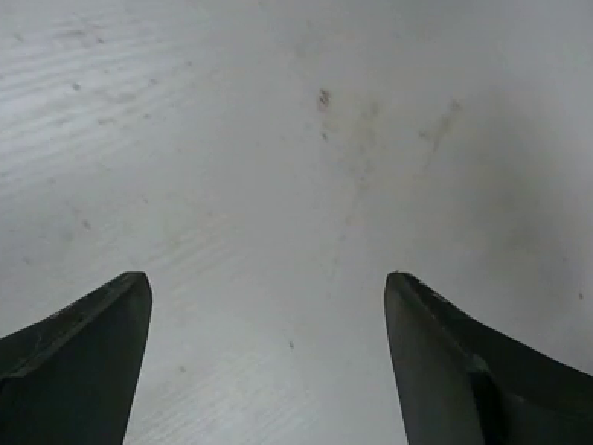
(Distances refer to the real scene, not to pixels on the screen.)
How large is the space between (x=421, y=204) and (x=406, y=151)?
0.030 m

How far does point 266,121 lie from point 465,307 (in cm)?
15.7

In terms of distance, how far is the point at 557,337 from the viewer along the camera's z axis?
38.4 cm

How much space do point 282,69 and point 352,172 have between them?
60mm

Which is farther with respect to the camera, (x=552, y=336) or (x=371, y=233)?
(x=552, y=336)

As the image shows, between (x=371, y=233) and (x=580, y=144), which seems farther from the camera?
(x=580, y=144)

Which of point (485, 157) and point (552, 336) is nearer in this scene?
point (485, 157)

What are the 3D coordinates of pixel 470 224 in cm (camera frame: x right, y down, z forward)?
(9.9, 0.1, 34.2)

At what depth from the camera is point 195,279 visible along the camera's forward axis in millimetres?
236

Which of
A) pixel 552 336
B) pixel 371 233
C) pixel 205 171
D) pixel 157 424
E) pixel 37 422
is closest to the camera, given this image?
pixel 37 422

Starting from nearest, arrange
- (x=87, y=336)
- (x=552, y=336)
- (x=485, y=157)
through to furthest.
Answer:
(x=87, y=336)
(x=485, y=157)
(x=552, y=336)

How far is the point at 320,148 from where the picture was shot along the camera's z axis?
0.280 meters

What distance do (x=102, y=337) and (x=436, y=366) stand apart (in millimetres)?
63

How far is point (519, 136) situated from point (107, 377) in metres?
0.328

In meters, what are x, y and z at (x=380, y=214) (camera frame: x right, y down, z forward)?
(0.042, -0.004, 0.299)

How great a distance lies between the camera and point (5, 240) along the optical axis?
0.641 feet

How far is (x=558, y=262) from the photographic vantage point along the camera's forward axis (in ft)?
1.287

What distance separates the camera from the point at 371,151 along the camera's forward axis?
300mm

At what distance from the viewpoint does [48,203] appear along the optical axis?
0.673 feet

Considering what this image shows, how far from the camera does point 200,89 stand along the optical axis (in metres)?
0.245

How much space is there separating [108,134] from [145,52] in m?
0.038

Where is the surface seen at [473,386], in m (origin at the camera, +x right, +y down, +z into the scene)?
(0.024, 0.022, 0.081)

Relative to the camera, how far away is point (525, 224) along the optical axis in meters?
0.373
